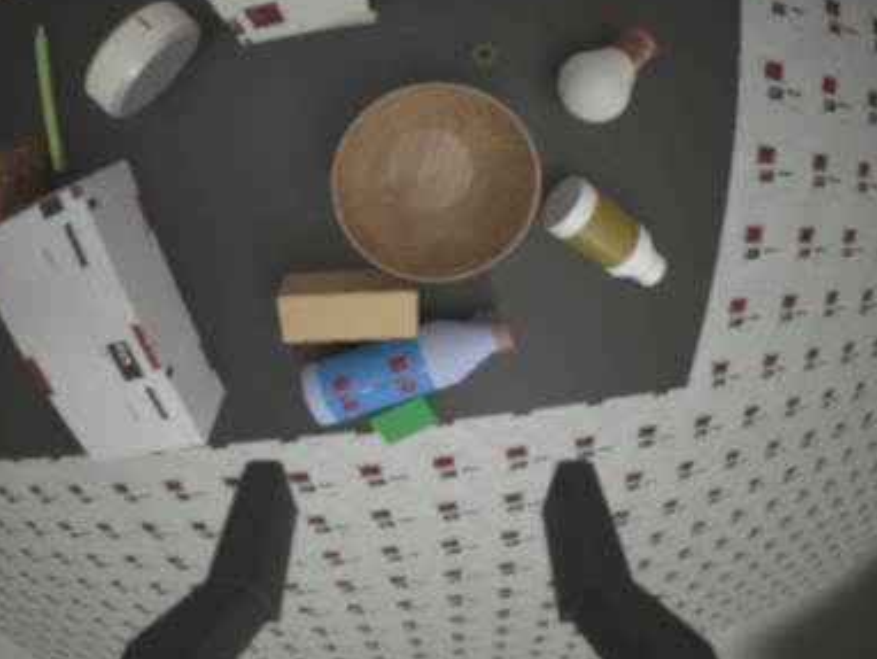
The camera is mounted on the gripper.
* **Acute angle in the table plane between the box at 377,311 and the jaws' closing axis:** 1°
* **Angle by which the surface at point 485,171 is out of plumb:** 55°
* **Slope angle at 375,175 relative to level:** 36°
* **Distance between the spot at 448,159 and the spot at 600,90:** 12.8 cm
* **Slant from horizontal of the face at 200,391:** 90°
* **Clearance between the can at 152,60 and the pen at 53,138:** 7.5 cm
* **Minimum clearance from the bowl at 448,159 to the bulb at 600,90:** 4.5 cm
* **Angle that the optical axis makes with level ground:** 58°
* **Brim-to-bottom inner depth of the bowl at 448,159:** 5.5 cm
